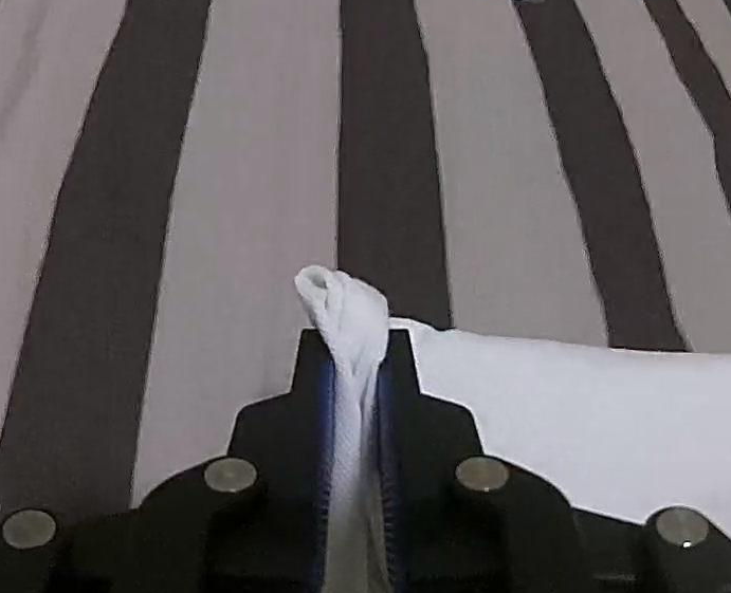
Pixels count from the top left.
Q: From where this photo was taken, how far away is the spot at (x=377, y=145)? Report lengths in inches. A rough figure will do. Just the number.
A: 10
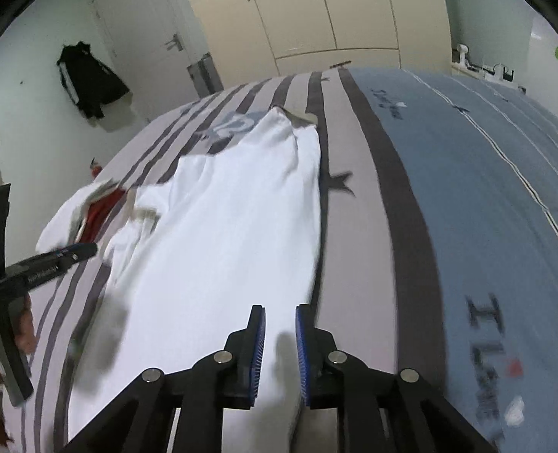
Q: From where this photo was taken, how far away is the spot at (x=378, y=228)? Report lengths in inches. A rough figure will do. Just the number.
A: 9
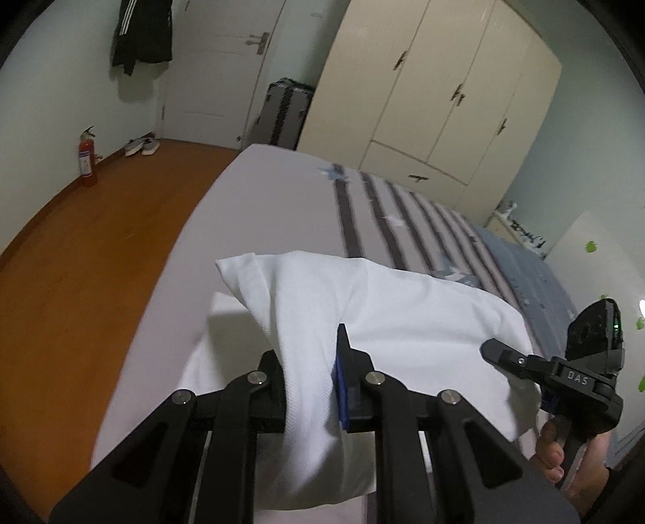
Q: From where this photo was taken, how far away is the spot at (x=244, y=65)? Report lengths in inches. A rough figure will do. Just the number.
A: 52
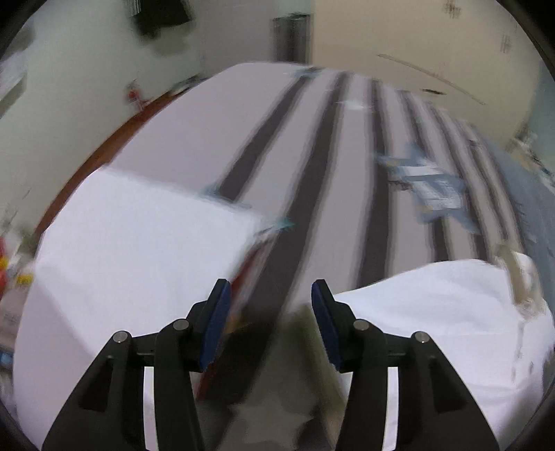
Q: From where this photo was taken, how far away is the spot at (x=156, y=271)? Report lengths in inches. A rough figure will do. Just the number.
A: 6
